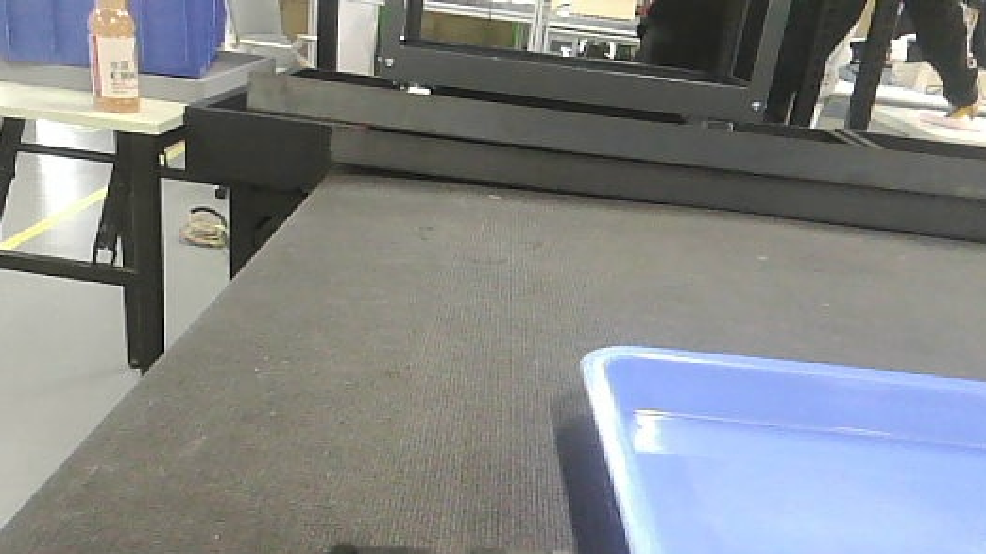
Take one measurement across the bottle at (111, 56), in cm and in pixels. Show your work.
Physical span ≈ 6.2 cm
Edge pixels: (89, 57), (136, 55)
Span in pixels = √((136 − 89)² + (57 − 55)²) = 47 px
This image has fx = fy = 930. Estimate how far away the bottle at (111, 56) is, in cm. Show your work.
Distance = focal length × physical span ÷ span in pixels = 930 × 6.2 ÷ 47 = 122.7 cm
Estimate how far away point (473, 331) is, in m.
0.611
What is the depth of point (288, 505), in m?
0.392
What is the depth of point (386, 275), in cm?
70.1
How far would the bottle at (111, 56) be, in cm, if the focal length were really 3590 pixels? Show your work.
Distance = focal length × physical span ÷ span in pixels = 3590 × 6.2 ÷ 47 = 473.6 cm
